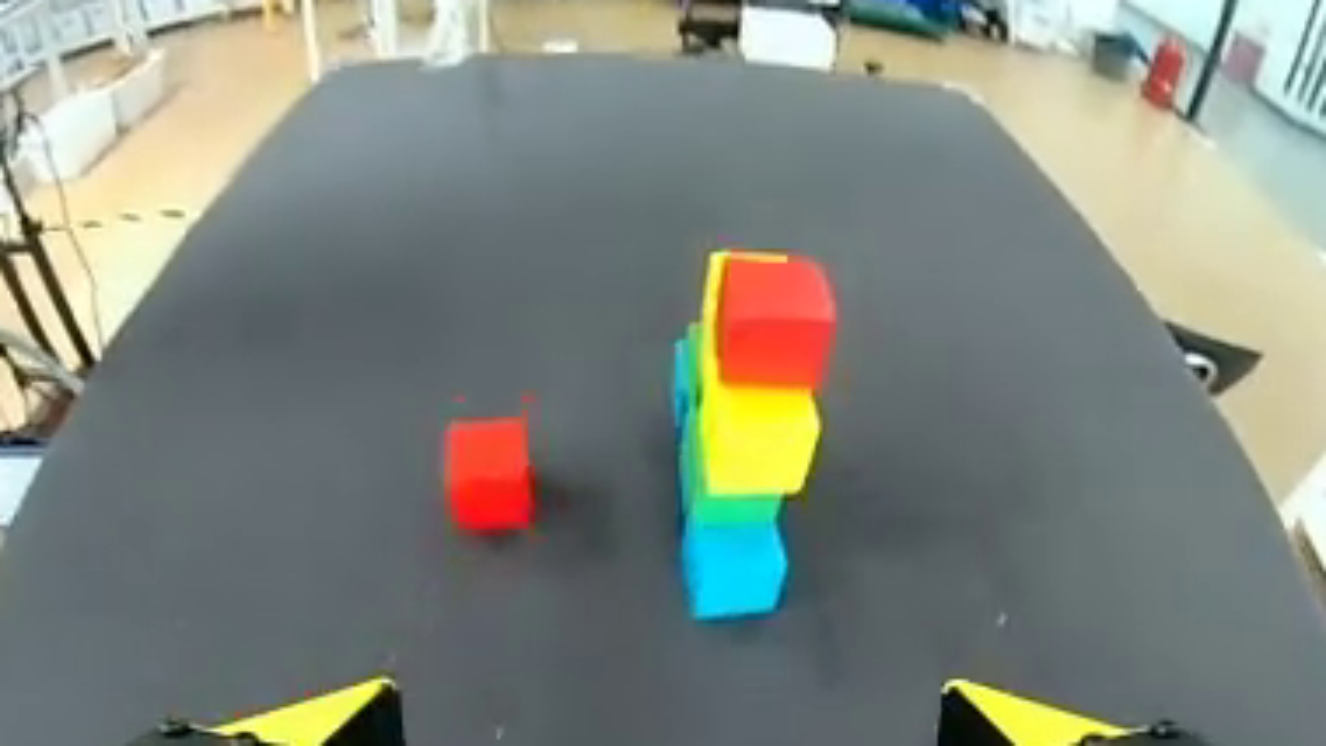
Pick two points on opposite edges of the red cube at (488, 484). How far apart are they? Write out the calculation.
Actual size ≈ 4.2 cm
Opposite edges: (488, 422), (488, 530)
Size in pixels = 530 − 422 = 108 px
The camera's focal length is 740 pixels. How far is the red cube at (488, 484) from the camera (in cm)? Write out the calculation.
Distance from the camera = focal length × actual size ÷ size in pixels = 740 × 4.2 ÷ 108 = 28.8 cm
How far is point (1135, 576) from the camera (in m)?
0.292
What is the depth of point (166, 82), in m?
2.688
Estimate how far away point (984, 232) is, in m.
0.492
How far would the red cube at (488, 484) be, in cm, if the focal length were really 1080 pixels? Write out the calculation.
Distance from the camera = focal length × actual size ÷ size in pixels = 1080 × 4.2 ÷ 108 = 42.0 cm
